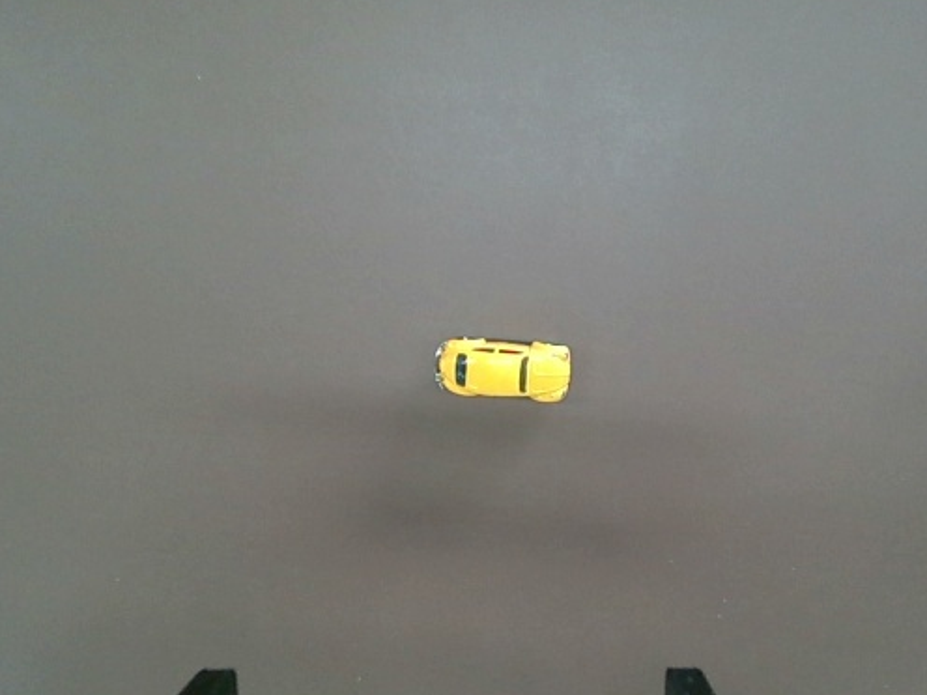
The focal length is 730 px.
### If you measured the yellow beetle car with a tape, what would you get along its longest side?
4.3 inches

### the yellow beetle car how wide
1.8 inches

